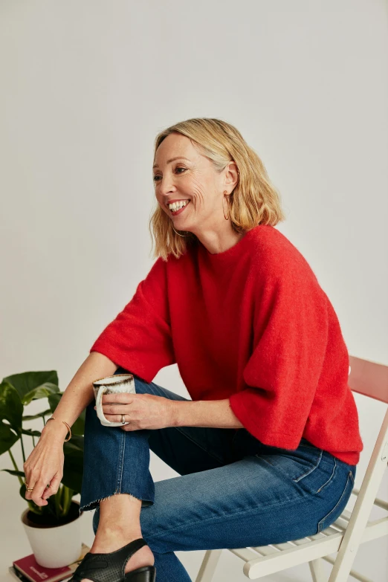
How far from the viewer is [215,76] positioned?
314 cm

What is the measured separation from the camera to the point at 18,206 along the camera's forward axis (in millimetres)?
2980

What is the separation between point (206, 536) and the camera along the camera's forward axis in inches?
52.4

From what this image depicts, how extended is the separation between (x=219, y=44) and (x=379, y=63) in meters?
0.81

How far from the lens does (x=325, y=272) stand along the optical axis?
318 cm

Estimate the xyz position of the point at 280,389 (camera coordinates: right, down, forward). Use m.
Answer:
(0.18, 0.21, 1.33)

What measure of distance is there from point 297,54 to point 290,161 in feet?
1.74

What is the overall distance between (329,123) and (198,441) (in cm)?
208

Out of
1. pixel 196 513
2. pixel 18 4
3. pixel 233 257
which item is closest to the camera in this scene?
pixel 196 513

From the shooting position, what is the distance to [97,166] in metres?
3.01

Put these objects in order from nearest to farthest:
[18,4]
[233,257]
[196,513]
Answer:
[196,513]
[233,257]
[18,4]

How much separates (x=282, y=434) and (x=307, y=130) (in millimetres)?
2186

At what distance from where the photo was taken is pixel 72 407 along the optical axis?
60.9 inches

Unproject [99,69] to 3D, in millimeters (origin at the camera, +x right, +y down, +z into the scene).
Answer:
(-447, -1052, 3023)

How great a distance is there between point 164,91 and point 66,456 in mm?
1947

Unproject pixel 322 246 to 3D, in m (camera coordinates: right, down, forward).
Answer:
(0.64, -0.22, 3.18)

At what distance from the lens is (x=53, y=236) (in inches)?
117

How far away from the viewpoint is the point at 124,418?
137 cm

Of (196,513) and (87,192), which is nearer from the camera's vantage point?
(196,513)

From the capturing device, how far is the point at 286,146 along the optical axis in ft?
10.4

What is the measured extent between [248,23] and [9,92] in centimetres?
121

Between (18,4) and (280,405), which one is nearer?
(280,405)

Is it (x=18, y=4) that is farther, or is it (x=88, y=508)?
(x=18, y=4)
